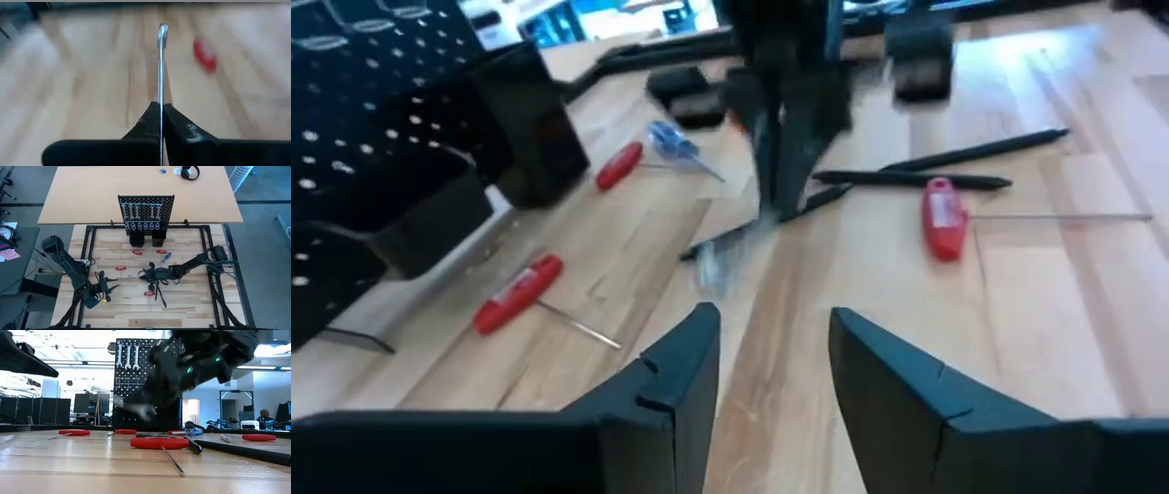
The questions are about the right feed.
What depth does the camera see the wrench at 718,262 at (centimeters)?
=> Estimated at 32.4 cm.
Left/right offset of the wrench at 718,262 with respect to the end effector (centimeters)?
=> Estimate: 2.3 cm left.
